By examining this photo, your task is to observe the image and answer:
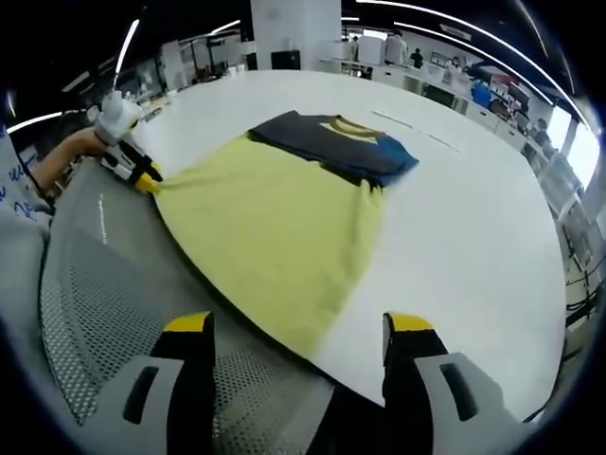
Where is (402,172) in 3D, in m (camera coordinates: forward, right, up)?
(0.299, 0.175, 0.094)

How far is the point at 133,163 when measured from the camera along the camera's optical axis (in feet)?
0.873

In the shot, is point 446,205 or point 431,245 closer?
point 431,245

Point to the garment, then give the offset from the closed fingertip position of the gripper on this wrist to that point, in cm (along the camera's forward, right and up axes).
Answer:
(266, 228), offset (10.5, -5.0, 5.4)

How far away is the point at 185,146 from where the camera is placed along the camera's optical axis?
419mm

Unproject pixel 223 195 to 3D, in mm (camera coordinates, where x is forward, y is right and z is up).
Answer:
(278, -111, 47)

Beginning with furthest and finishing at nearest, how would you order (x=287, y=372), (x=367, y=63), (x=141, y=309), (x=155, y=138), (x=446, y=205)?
(x=367, y=63) → (x=155, y=138) → (x=446, y=205) → (x=141, y=309) → (x=287, y=372)

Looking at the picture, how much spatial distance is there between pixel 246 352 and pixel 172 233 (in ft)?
0.614

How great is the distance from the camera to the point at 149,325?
0.164m

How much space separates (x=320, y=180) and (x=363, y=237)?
0.386 ft

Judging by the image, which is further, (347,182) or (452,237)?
(347,182)

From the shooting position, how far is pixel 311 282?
0.627 feet

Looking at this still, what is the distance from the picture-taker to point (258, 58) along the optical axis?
2.407 meters

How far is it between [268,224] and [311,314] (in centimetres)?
11.7

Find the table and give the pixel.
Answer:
[472,228]

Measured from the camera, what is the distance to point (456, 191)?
0.903 feet

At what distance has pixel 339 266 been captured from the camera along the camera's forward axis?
20.0 cm

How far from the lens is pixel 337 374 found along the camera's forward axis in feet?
0.455
